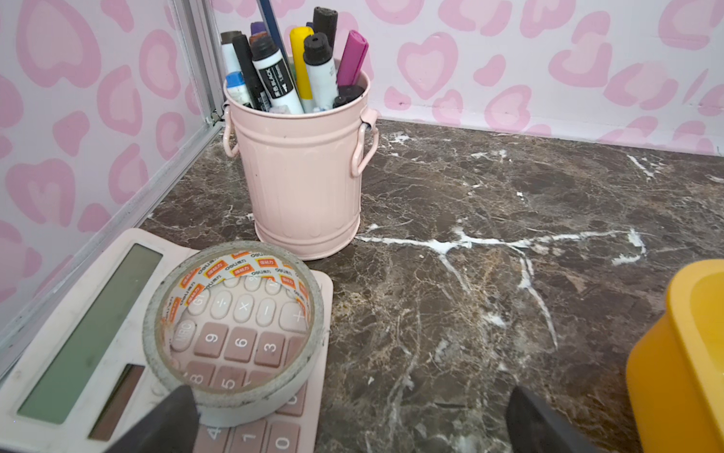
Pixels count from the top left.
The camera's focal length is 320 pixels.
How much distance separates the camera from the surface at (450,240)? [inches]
10.9 inches
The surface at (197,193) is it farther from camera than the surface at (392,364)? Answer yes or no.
yes
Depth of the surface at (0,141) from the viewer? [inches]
9.0 inches
